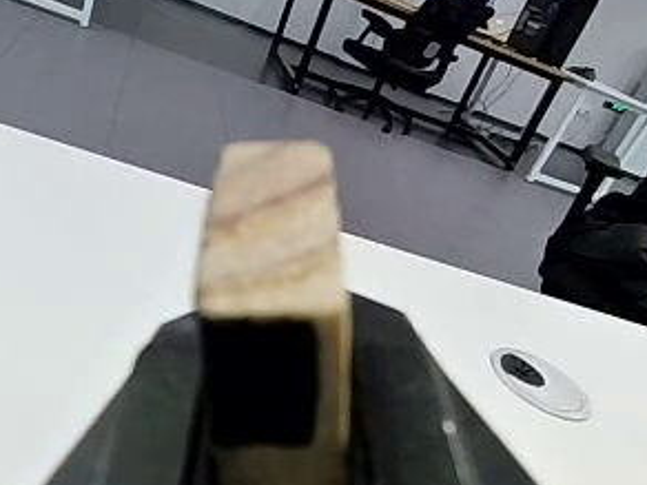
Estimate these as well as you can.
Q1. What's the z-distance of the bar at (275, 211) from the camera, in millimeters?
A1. around 73 millimeters

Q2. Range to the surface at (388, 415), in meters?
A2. around 0.067 meters

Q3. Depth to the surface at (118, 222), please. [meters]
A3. around 0.399 meters

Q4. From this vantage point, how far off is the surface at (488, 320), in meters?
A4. around 0.502 meters

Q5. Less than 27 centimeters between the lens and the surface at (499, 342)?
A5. nope

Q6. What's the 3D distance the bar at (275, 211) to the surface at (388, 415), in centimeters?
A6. around 2.4 centimeters

